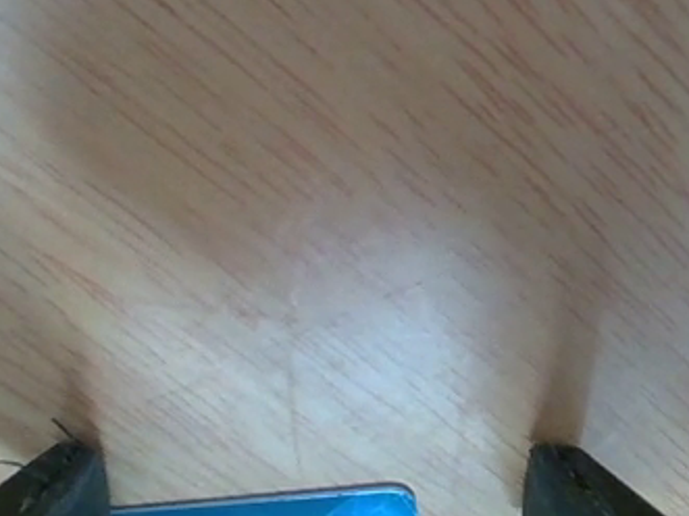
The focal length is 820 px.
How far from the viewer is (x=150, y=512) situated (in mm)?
101

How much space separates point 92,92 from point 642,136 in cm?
4.9

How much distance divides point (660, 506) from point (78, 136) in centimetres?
8.1

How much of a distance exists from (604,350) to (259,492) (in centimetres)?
4.3

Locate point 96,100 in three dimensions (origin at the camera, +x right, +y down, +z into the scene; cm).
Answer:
(-2.2, -1.4, 6.9)

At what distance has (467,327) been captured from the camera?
8.5 cm

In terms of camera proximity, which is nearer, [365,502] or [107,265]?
[107,265]

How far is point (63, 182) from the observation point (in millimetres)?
74

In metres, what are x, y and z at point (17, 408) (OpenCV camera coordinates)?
(-0.036, 0.017, 0.090)

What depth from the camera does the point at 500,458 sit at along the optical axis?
3.81 inches

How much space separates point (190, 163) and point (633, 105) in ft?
0.130

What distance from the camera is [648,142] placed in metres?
0.073

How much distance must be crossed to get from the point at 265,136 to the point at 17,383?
4.1 centimetres

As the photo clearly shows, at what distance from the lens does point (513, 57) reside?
0.224ft

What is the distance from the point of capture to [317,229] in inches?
3.06

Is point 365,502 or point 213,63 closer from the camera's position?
point 213,63

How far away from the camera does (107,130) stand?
71 mm

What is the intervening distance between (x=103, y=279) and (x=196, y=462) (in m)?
0.027

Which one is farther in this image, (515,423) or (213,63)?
(515,423)

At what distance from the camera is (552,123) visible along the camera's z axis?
7.2cm

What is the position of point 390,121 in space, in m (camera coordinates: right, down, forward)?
(0.004, -0.012, 0.071)
